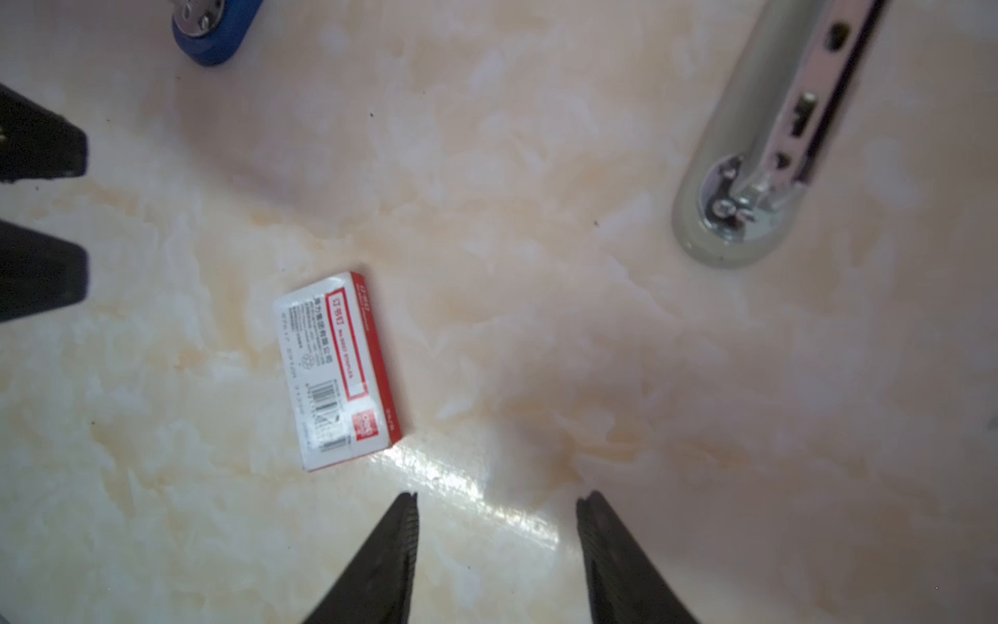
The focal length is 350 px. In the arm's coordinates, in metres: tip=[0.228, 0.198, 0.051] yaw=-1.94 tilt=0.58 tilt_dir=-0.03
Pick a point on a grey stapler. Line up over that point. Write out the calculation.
Grey stapler: at (757, 161)
Going straight down, the gripper lands at: (516, 458)
Offset right in the picture ≈ 0.075 m
Offset up in the picture ≈ 0.091 m
Picture right, in the arm's axes = (cos(yaw), sin(yaw)) = (cos(-1.94), sin(-1.94)) = (-0.361, -0.933)
Picture up, in the arm's axes = (-sin(yaw), cos(yaw)) = (0.933, -0.361)
Move = offset right * picture right + offset up * picture up = 0.075 * (-0.361, -0.933) + 0.091 * (0.933, -0.361) = (0.058, -0.103) m
Goal = tip + move = (0.228, 0.198) + (0.058, -0.103) = (0.286, 0.095) m
Length of the move = sqrt(0.058^2 + (-0.103)^2) = 0.118 m
Lined up to begin with (within 0.02 m)? 0.118 >= 0.02, so no
